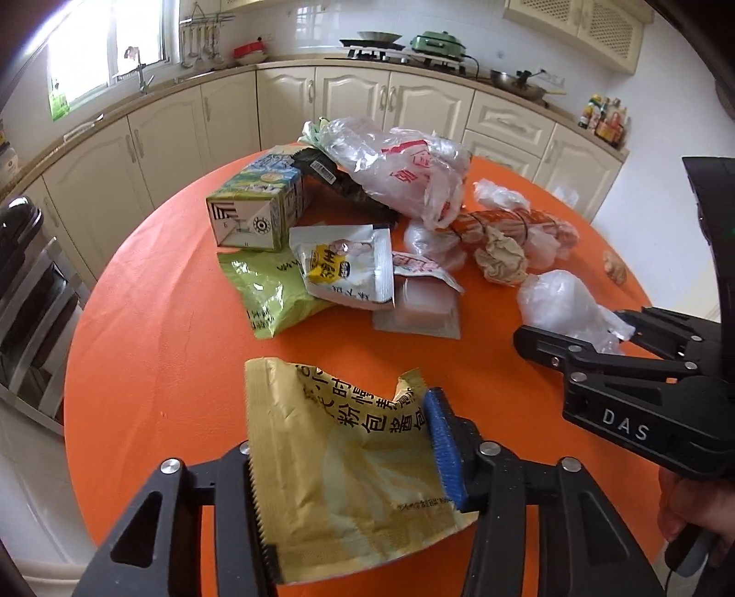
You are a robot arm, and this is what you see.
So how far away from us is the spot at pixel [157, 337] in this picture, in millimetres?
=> The spot at pixel [157, 337] sits about 164 millimetres away.
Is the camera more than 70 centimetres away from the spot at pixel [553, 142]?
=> Yes
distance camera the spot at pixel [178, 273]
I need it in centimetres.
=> Estimated at 19.6 centimetres.
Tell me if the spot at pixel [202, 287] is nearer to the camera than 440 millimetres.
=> Yes
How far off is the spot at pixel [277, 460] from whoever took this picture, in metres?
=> Somewhere near 0.072 metres.
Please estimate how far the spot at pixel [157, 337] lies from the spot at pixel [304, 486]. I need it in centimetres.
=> Estimated: 16.3 centimetres.
